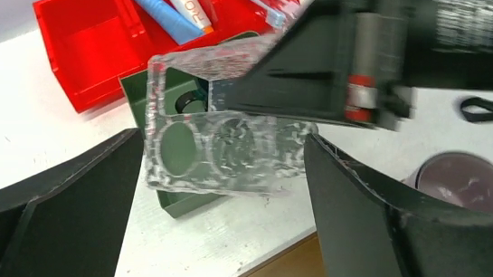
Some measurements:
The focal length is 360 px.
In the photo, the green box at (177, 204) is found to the left of the gripper.
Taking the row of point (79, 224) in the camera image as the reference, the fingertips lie above it.
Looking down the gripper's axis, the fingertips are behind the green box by 7.5 centimeters.
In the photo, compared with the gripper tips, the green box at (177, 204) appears lower.
